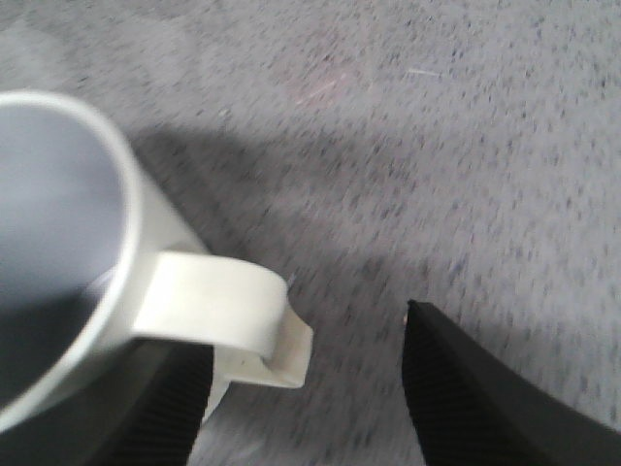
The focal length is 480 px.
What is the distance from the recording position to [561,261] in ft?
0.585

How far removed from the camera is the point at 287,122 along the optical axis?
0.737ft

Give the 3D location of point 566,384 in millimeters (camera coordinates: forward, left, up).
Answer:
(160, -86, -54)

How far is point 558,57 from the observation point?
8.61 inches

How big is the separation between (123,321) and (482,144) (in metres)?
0.166

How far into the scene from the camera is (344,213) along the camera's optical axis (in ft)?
0.654

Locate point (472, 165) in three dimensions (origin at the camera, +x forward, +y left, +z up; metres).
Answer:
(0.201, -0.069, 0.023)

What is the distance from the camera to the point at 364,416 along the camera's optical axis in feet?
0.539

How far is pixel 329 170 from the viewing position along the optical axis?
21.0 cm

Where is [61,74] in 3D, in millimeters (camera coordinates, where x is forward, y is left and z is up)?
(261, 133, 80)

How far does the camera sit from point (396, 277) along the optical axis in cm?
18.4

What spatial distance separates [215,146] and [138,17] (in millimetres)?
107

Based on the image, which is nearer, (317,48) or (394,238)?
(394,238)

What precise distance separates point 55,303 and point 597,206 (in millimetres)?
209

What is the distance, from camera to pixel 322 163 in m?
0.212

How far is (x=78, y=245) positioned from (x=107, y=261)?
0.74 inches

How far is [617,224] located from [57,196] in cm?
19.5

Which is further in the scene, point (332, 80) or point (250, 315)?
point (332, 80)

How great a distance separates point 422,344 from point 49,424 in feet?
0.227

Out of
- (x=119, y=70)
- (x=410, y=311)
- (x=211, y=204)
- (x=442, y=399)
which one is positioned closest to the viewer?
(x=442, y=399)

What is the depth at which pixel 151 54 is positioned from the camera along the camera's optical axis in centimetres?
25.8

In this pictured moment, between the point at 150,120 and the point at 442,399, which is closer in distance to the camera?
the point at 442,399

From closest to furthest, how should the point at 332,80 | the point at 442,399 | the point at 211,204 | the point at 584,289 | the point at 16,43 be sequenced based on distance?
1. the point at 442,399
2. the point at 584,289
3. the point at 211,204
4. the point at 332,80
5. the point at 16,43
